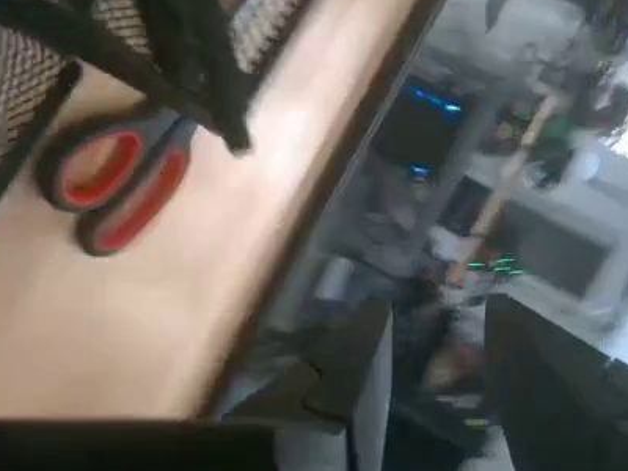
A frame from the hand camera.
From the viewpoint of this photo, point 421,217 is 328.5 centimeters away.
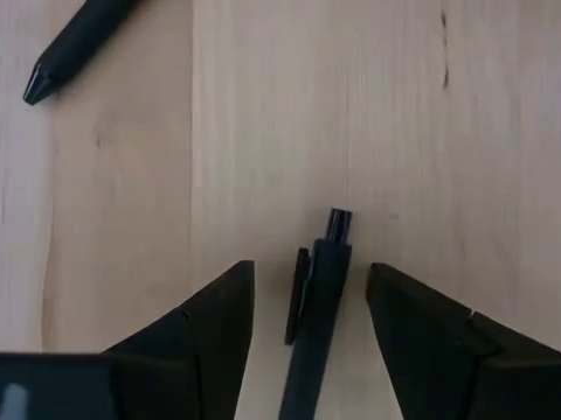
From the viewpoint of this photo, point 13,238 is 11.7 centimeters away.
